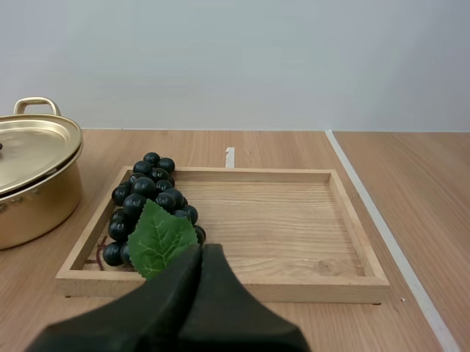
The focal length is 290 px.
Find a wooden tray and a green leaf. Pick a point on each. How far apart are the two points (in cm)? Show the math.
Wooden tray: pixel (288, 229), depth ≈ 28.8 cm
Green leaf: pixel (162, 235), depth ≈ 22.3 cm
Gap in the image plane ≈ 11.0 cm
Depth gap = 28.8 - 22.3 = 6.5 cm
Total distance = sqrt(gap in the image plane^2 + depth gap^2) = sqrt(11.0^2 + 6.5^2) = 12.8 cm
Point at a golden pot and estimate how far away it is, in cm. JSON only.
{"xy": [42, 144], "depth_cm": 29.7}
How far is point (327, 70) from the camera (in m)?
0.429
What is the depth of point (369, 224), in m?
0.305
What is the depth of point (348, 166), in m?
0.396
